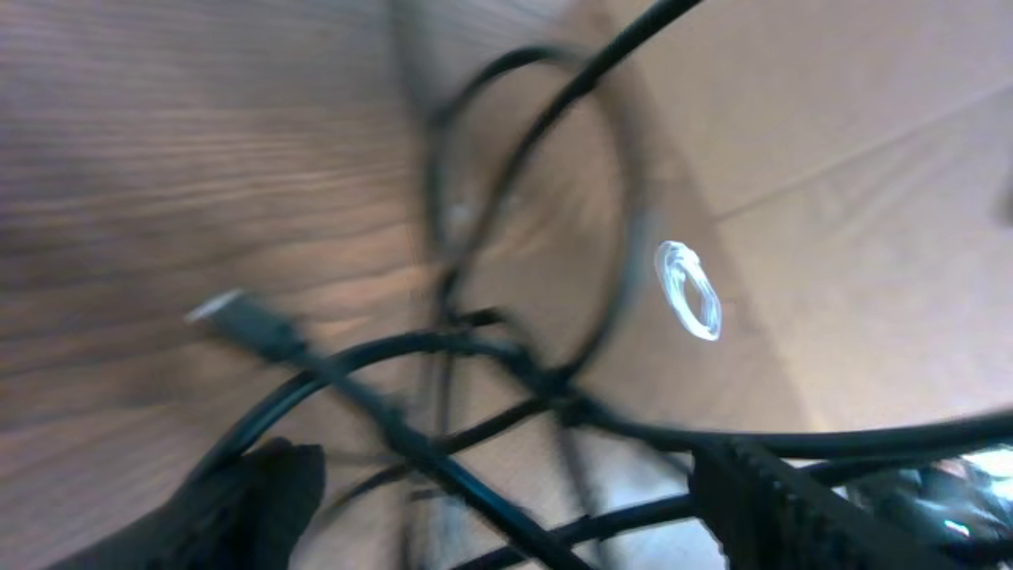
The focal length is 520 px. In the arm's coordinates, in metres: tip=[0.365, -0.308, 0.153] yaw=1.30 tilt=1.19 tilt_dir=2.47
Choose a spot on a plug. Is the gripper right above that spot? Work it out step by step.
Plug: pixel (238, 317)
Where the gripper would land: (204, 535)
Gap right in the picture: about -0.013 m (measured in the arm's xy plane; from this camera angle, the point appears right of the landing spot)
Gap up in the picture: about 0.087 m
Picture right, in the arm's axes = (cos(yaw), sin(yaw)) = (cos(1.30), sin(1.30)) = (0.267, 0.964)
Picture up, in the arm's axes = (-sin(yaw), cos(yaw)) = (-0.964, 0.267)
Move = gap right * picture right + gap up * picture up = -0.013 * (0.267, 0.964) + 0.087 * (-0.964, 0.267) = (-0.087, 0.011) m
Goal = tip + move = (0.365, -0.308) + (-0.087, 0.011) = (0.278, -0.297) m
Distance to move = sqrt((-0.087)^2 + 0.011^2) = 0.088 m
Lined up (within 0.02 m)? 0.088 >= 0.02, so no
